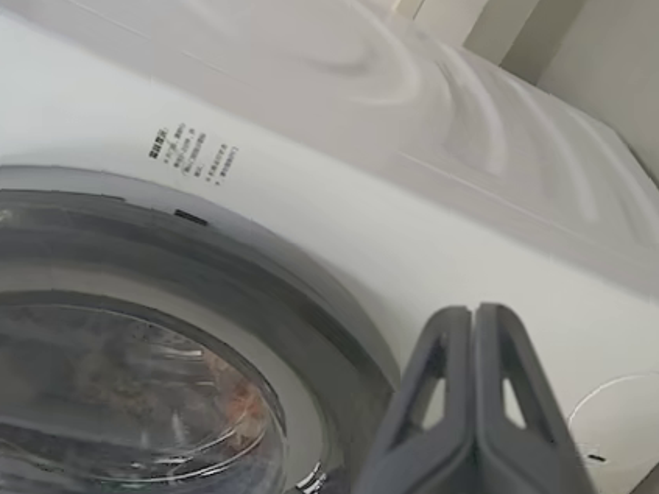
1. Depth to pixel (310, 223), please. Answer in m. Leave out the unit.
0.483
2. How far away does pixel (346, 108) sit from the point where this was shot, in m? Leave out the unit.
0.514
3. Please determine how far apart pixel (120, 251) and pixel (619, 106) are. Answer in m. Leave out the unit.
0.714
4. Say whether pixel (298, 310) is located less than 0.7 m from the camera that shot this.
Yep.
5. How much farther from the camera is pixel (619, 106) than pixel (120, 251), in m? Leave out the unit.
0.488
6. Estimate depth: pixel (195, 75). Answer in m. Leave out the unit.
0.455
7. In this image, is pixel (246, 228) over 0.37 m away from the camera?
Yep.
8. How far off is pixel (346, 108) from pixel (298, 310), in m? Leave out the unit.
0.141
